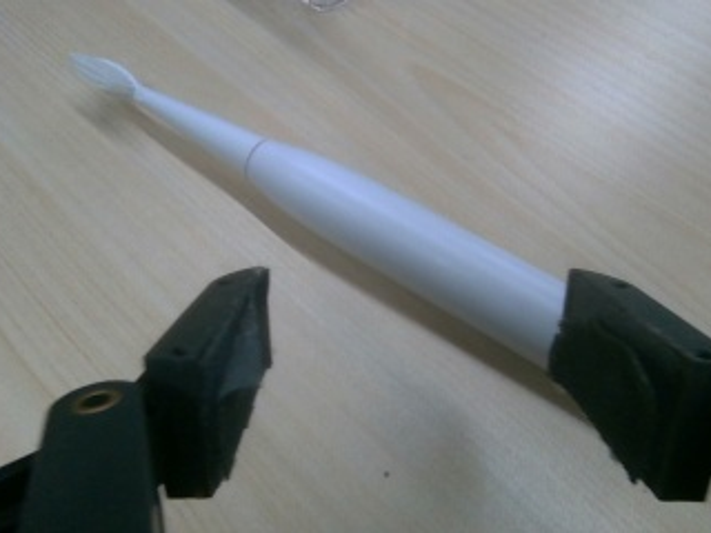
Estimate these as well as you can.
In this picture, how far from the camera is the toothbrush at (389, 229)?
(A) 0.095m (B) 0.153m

(B) 0.153m

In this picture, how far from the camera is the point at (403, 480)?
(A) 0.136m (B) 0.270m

(A) 0.136m

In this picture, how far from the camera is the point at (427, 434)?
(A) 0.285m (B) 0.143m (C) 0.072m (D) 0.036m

(B) 0.143m

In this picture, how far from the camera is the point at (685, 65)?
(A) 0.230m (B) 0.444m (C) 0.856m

(A) 0.230m

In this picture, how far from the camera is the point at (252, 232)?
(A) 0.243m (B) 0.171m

(B) 0.171m

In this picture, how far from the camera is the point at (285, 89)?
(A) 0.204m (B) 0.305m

(A) 0.204m

